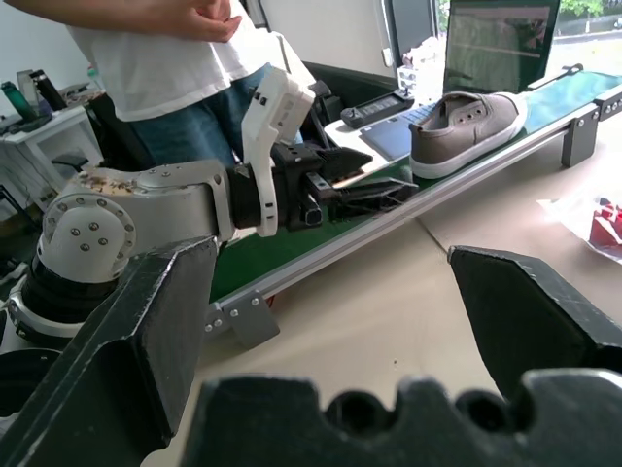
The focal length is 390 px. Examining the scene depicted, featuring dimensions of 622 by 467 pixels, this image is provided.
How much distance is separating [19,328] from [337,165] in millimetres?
242

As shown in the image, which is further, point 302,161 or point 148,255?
point 302,161

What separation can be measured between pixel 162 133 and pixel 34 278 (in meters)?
0.675

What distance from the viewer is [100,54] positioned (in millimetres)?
778

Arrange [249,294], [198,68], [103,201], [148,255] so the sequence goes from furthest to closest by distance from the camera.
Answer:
[198,68]
[249,294]
[103,201]
[148,255]

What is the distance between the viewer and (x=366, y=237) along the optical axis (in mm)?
392

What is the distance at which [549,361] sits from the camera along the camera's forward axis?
0.066m

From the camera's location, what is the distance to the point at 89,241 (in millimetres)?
219

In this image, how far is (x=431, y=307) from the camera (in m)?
0.365

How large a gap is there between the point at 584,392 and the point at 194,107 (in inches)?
35.21

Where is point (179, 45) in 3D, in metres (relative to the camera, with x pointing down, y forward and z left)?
(-0.385, 0.783, 0.266)

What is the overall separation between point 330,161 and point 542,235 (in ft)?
0.810

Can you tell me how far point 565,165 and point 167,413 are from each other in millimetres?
531

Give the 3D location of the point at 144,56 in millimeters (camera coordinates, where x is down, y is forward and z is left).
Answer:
(-358, 775, 335)

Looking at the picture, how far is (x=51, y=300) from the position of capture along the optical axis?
235mm

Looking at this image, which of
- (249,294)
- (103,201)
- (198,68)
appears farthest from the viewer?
(198,68)

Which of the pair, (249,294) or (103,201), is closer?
(103,201)

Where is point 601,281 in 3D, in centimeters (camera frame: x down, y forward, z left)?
(4.2, 32.5, -25.1)

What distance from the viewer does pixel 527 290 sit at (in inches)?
2.82

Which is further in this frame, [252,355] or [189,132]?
[189,132]

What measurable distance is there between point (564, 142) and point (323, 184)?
36.5 centimetres

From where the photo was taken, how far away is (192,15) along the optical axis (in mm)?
649

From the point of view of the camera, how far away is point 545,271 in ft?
0.239
